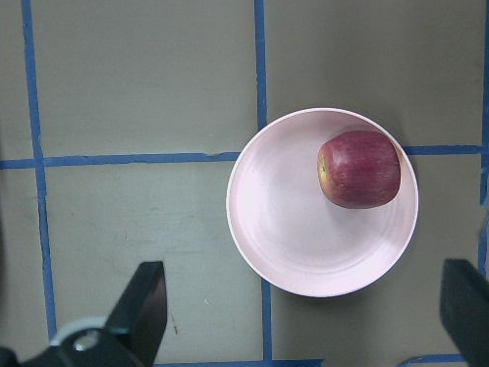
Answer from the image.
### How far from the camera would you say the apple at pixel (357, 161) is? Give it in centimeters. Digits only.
41.5

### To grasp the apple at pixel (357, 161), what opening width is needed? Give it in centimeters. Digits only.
7.6

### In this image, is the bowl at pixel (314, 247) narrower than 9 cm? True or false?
False.

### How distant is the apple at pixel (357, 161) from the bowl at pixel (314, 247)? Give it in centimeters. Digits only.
12.9

